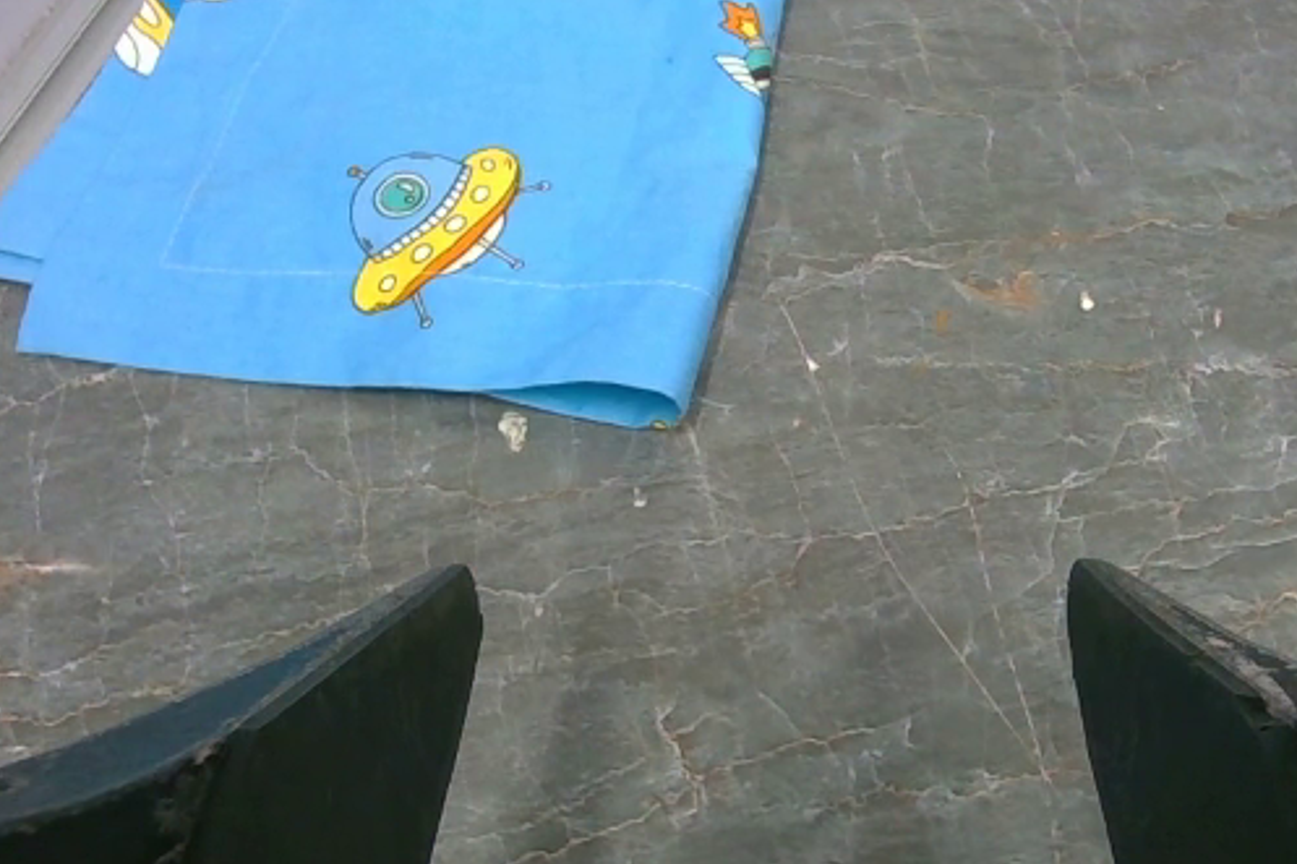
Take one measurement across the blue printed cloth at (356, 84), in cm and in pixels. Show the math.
True size: about 18.2 cm
Edges: (112, 56), (762, 133)
Apparent size = sqrt((762 - 112)^2 + (133 - 56)^2) = 655 px
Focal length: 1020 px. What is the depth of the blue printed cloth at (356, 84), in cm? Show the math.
Distance from the camera = focal length * true size / apparent size = 1020 * 18.2 / 655 = 28.3 cm
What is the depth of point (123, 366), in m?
0.236
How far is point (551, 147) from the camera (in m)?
0.263
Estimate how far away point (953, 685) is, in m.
0.206
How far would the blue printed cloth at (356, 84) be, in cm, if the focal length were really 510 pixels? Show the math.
Distance from the camera = focal length * true size / apparent size = 510 * 18.2 / 655 = 14.2 cm
